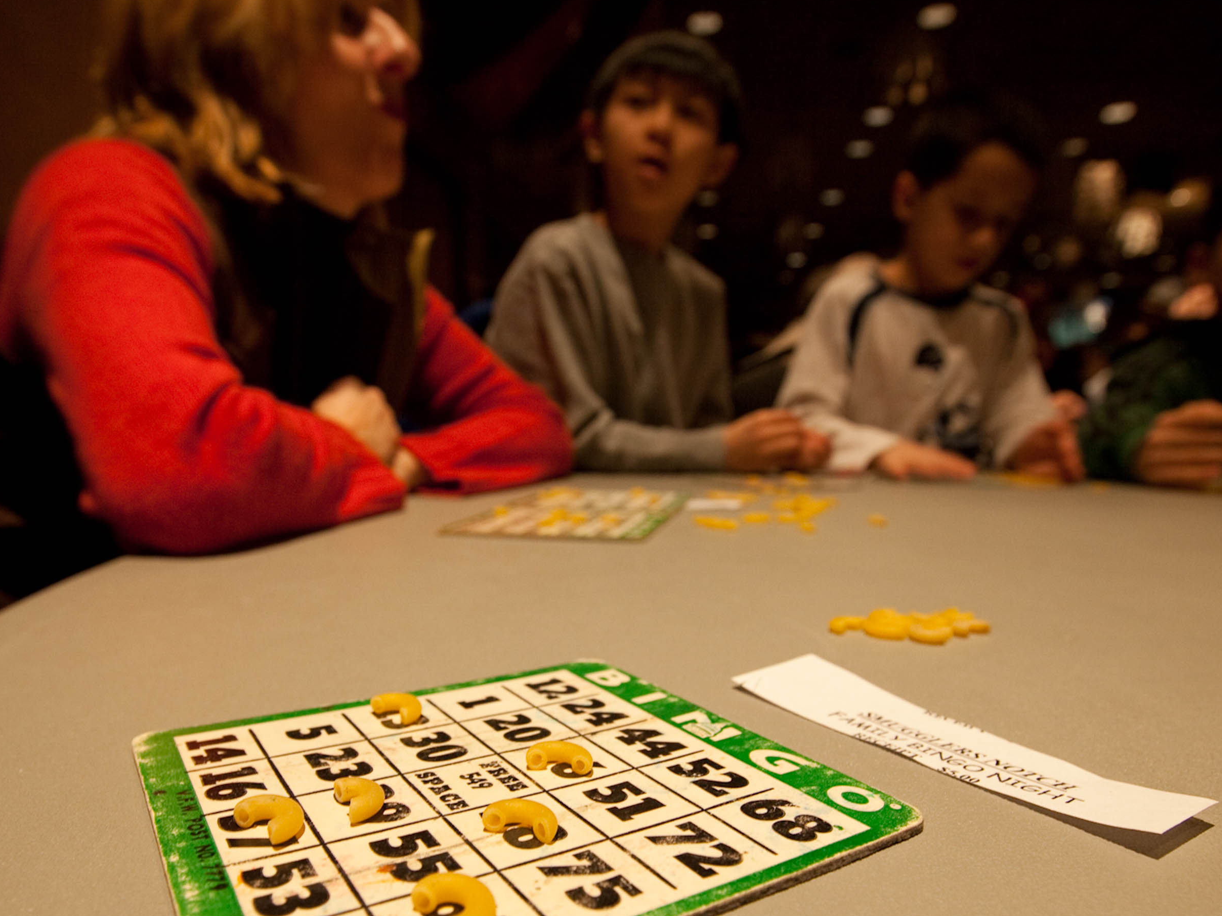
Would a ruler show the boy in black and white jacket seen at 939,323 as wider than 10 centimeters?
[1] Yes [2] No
1
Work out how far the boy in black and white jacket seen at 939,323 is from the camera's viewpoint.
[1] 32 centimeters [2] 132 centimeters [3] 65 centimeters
2
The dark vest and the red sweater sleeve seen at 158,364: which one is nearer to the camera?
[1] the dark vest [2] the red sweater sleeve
2
